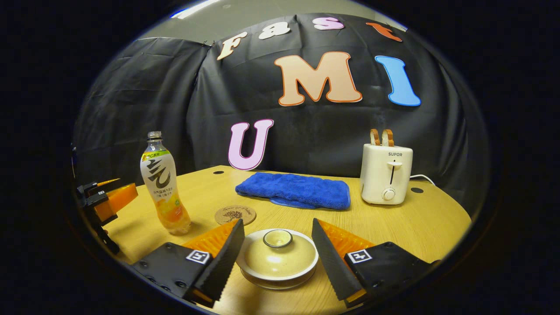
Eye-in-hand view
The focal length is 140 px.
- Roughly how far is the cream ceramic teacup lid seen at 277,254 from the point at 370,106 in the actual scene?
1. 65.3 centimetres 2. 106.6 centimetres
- 1
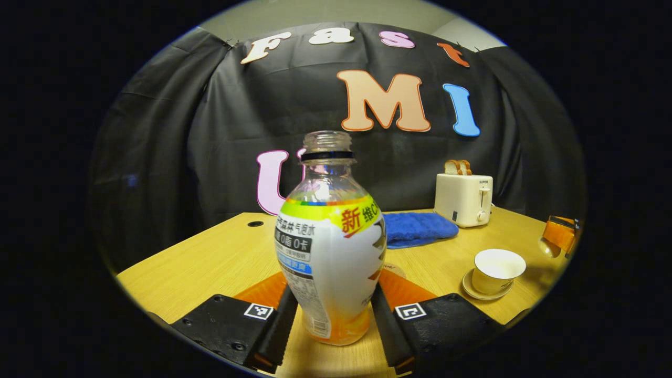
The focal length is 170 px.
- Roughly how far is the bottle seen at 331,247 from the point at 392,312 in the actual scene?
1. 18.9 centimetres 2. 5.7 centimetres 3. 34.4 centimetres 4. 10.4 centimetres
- 2
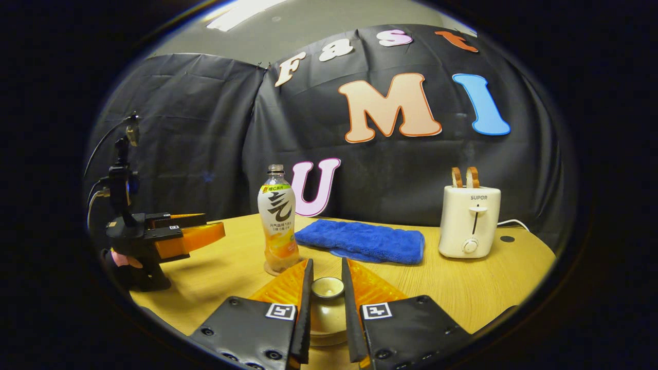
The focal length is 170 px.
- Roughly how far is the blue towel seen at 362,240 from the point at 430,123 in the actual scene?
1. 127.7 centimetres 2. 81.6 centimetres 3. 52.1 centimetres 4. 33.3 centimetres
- 3
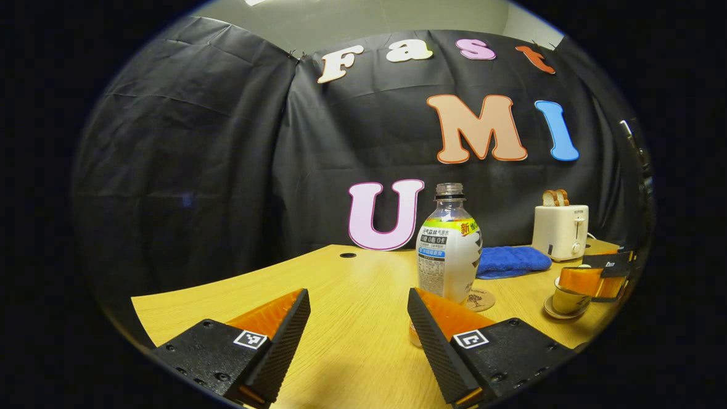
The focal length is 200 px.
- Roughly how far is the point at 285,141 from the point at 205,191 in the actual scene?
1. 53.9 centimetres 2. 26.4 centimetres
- 1
